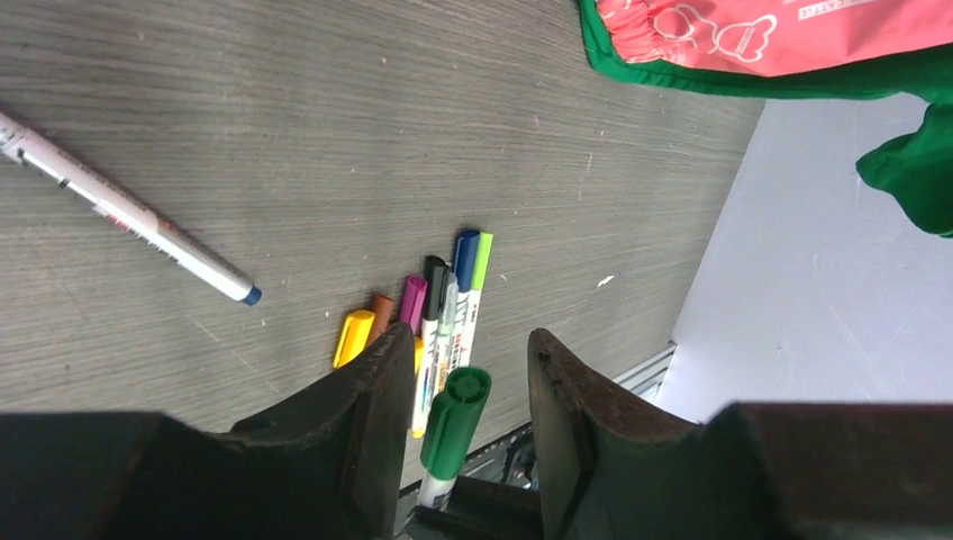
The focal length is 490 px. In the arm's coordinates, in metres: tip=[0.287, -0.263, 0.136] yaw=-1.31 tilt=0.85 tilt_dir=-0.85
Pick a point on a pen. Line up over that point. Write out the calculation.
Pen: at (28, 149)
Spot straight below the gripper: (284, 220)
Gap right in the picture ≈ -0.076 m
Gap up in the picture ≈ 0.050 m
Picture right, in the arm's axes = (cos(yaw), sin(yaw)) = (cos(-1.31), sin(-1.31)) = (0.258, -0.966)
Picture up, in the arm's axes = (-sin(yaw), cos(yaw)) = (0.966, 0.258)
Move = gap right × picture right + gap up × picture up = -0.076 × (0.258, -0.966) + 0.050 × (0.966, 0.258) = (0.029, 0.086) m
Goal = tip + move = (0.287, -0.263) + (0.029, 0.086) = (0.316, -0.177) m
Distance to move = √(0.029² + 0.086²) = 0.091 m
Already lined up (within 0.02 m)? 0.091 ≥ 0.02, so no
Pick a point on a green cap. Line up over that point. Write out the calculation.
Green cap: at (454, 410)
Spot straight below the gripper: (284, 220)
Gap right in the picture ≈ -0.026 m (measured in the arm's xy plane; from this camera angle, the point appears right of the landing spot)
Gap up in the picture ≈ 0.001 m
Picture right, in the arm's axes = (cos(yaw), sin(yaw)) = (cos(-1.31), sin(-1.31)) = (0.258, -0.966)
Picture up, in the arm's axes = (-sin(yaw), cos(yaw)) = (0.966, 0.258)
Move = gap right × picture right + gap up × picture up = -0.026 × (0.258, -0.966) + 0.001 × (0.966, 0.258) = (-0.006, 0.025) m
Goal = tip + move = (0.287, -0.263) + (-0.006, 0.025) = (0.281, -0.238) m
Distance to move = √((-0.006)² + 0.025²) = 0.026 m
Already lined up (within 0.02 m)? 0.026 ≥ 0.02, so no
